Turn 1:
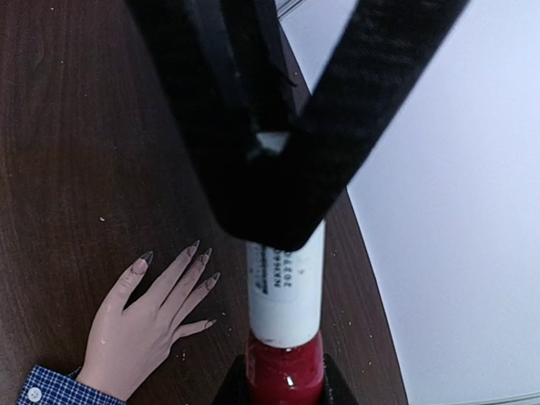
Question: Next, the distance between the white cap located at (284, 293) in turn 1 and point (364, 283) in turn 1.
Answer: Estimated: 62.4 cm.

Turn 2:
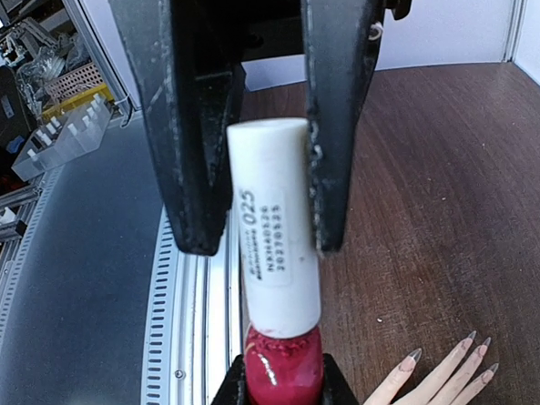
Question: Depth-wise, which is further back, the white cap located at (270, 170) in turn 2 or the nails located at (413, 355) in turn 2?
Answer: That's the nails.

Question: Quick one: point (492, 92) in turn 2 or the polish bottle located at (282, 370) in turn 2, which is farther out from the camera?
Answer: That's point (492, 92) in turn 2.

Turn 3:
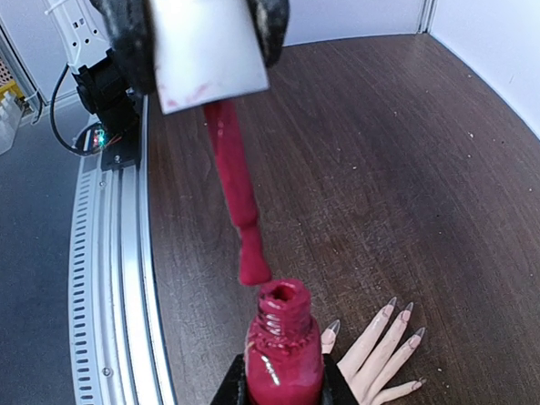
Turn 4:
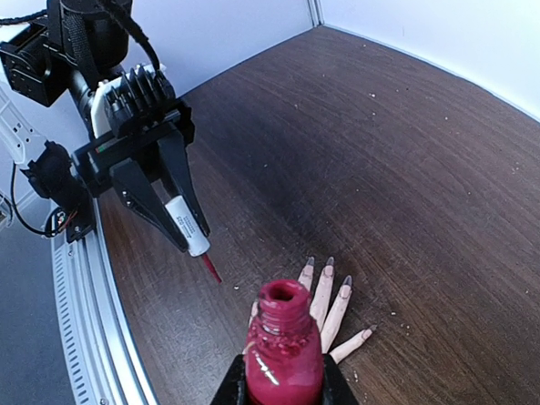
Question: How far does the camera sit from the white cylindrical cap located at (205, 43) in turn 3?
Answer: Maybe 3.6 cm.

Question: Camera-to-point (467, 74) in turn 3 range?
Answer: Looks like 54.7 cm.

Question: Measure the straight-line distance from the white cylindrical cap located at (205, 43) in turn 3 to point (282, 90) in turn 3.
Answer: Close to 51.9 cm.

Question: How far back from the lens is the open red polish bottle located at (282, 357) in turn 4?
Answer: 6.4 cm from the camera.

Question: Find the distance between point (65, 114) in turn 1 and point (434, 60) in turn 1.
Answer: Roughly 69.3 cm.

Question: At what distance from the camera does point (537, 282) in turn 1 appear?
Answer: Close to 46.1 cm.

